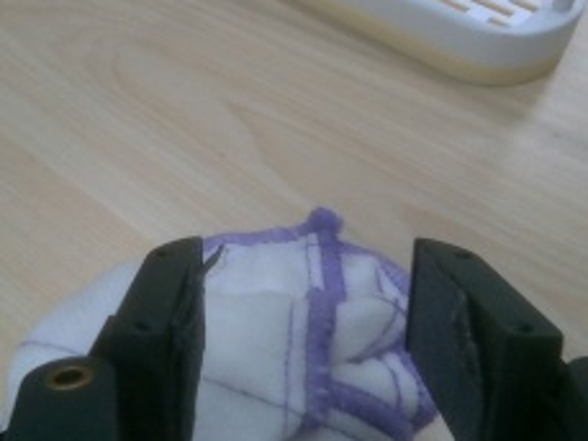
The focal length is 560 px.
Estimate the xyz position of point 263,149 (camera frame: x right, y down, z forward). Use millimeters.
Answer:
(-13, -28, 222)

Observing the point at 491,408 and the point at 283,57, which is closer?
the point at 491,408

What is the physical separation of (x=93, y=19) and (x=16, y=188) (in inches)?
4.24

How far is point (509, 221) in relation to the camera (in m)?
0.201

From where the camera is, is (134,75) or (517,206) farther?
(134,75)

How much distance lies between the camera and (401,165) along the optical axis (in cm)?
21.7

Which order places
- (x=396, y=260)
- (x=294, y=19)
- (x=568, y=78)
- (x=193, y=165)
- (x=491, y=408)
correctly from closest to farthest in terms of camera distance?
(x=491, y=408) → (x=396, y=260) → (x=193, y=165) → (x=568, y=78) → (x=294, y=19)

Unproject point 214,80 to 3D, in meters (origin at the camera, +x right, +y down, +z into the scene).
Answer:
(-0.036, -0.062, 0.247)

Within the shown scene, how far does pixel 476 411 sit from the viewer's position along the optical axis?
0.252 feet

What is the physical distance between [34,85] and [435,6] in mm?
177

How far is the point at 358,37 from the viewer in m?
0.260

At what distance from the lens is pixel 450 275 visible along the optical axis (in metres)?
0.088

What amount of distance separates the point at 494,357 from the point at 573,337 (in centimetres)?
11.8

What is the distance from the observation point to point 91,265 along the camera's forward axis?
19.3 cm

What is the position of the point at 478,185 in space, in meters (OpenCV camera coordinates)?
(0.067, -0.012, 0.210)

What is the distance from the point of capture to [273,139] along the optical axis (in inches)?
8.89

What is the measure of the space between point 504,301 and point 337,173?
14.0 centimetres

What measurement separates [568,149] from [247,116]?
0.410 ft

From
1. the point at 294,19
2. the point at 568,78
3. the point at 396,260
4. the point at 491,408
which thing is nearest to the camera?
the point at 491,408

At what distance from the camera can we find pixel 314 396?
105 millimetres

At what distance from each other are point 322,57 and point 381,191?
0.258 ft

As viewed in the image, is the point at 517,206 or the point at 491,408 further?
the point at 517,206

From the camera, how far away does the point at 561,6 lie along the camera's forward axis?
0.732ft
